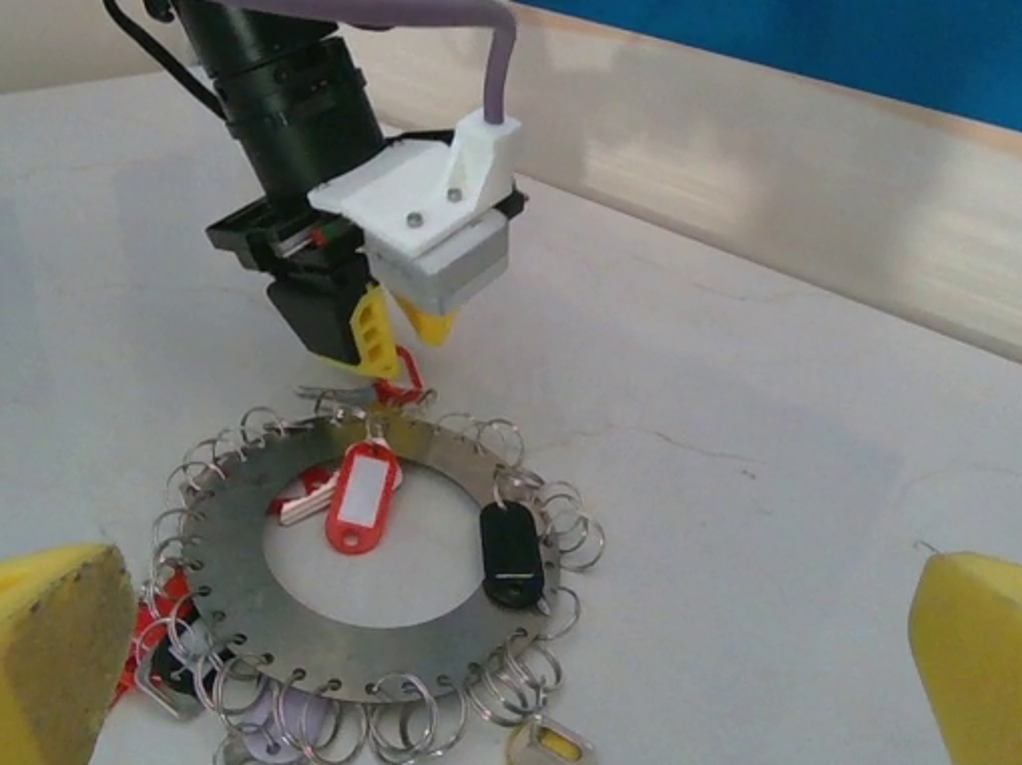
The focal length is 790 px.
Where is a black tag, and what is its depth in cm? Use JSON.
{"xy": [511, 553], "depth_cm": 29.5}
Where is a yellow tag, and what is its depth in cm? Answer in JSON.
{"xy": [561, 745], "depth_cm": 24.3}
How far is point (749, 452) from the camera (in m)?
0.382
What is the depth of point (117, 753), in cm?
22.6
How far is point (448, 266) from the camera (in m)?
0.274
